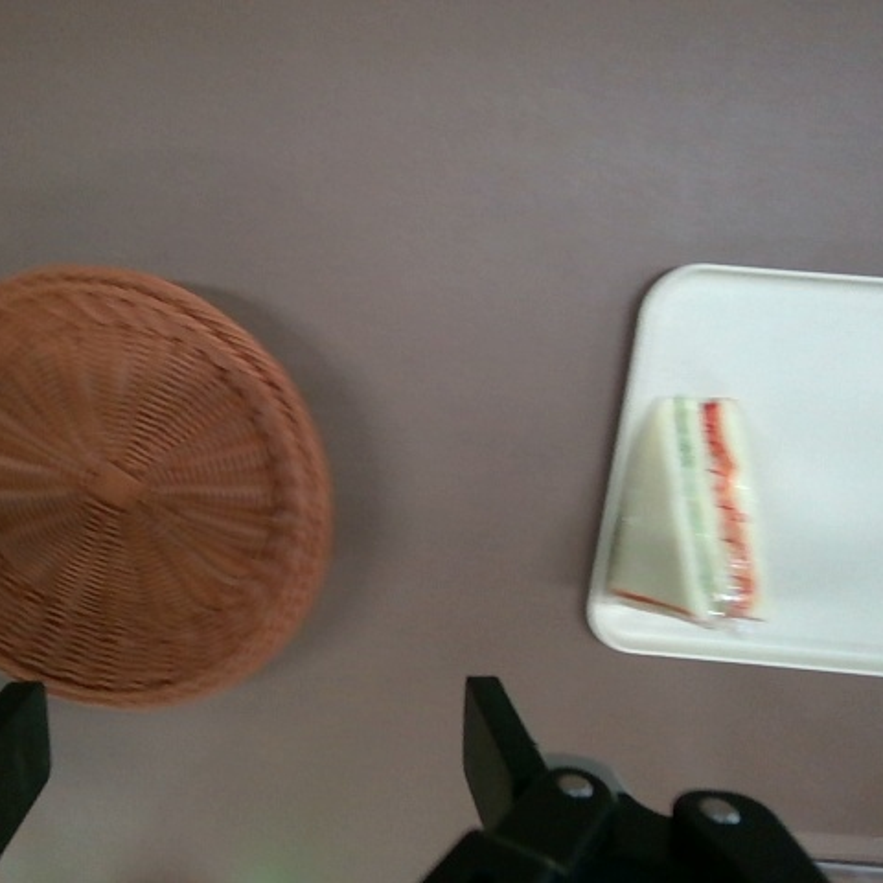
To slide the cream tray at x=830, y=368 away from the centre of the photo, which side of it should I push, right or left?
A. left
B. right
A.
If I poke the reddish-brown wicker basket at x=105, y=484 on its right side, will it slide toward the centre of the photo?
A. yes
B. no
B.
